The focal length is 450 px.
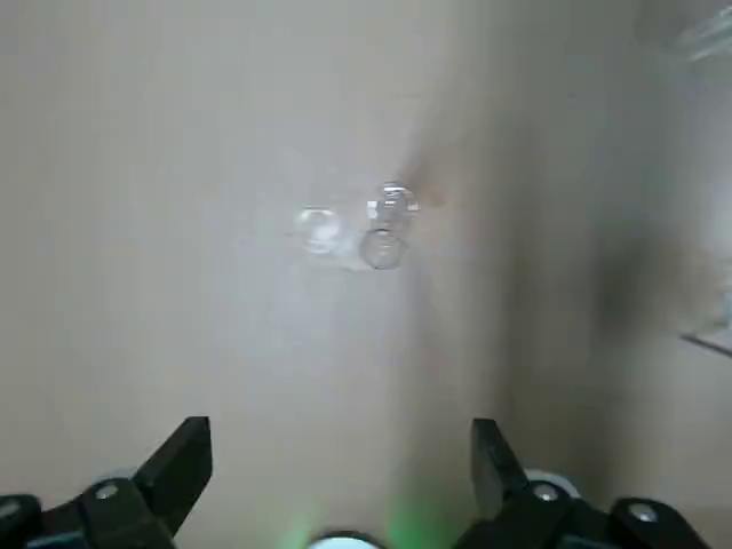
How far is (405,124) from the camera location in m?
0.519

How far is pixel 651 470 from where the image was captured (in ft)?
2.056

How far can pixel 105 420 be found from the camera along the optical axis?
2.202 feet

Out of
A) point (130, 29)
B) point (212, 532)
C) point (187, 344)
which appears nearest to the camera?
point (130, 29)

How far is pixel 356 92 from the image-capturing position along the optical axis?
1.680ft

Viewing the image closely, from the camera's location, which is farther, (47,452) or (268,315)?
(47,452)

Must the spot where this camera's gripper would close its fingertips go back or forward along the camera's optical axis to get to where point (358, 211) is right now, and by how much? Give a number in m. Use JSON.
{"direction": "forward", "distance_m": 0.396}

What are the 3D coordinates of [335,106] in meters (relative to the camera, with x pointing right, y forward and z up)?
(-0.038, 0.519, 0.204)

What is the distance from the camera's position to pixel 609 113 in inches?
19.66

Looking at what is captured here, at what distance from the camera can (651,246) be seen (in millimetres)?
538

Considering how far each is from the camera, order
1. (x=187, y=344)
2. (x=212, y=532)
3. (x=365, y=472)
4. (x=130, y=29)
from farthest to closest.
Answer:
1. (x=212, y=532)
2. (x=365, y=472)
3. (x=187, y=344)
4. (x=130, y=29)

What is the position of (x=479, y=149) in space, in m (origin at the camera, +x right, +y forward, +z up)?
(0.131, 0.521, 0.155)

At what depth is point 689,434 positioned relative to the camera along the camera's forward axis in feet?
1.989

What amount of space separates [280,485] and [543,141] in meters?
0.611

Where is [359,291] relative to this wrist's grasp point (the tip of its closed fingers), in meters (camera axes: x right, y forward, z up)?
(-0.003, 0.426, 0.037)

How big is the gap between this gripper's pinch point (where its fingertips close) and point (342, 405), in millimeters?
495

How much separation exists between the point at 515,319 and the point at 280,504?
0.461m

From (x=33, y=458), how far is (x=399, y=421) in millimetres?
588

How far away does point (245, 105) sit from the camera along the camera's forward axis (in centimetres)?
52.6

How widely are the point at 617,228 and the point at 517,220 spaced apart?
120mm

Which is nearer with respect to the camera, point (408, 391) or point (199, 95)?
point (199, 95)

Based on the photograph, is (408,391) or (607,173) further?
(408,391)

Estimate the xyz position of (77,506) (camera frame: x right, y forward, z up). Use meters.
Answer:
(-0.062, 0.094, -0.048)

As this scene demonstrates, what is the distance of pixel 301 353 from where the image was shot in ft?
2.018

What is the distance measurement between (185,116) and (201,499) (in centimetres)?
57.5

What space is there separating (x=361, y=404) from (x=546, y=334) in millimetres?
269

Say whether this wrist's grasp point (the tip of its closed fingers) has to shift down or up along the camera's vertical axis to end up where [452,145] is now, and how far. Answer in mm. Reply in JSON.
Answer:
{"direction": "up", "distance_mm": 210}
